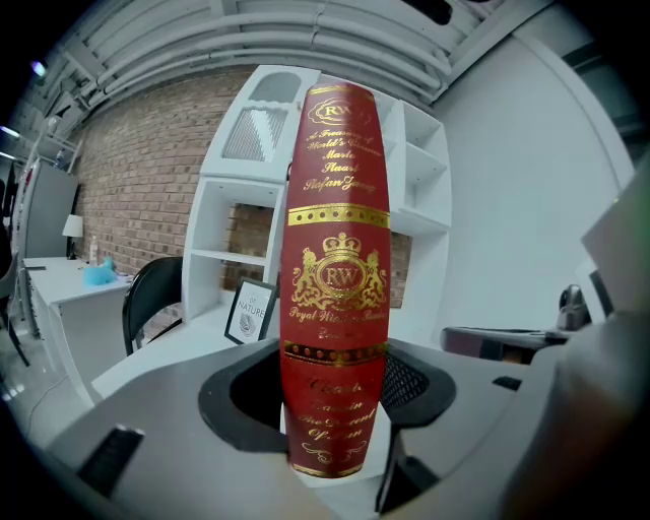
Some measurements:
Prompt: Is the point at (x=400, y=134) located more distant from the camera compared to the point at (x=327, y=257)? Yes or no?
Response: yes

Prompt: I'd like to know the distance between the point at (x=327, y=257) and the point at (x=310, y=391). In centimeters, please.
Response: 7.3

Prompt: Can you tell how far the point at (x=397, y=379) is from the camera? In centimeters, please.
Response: 6.7

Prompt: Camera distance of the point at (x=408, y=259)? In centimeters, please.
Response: 89.1

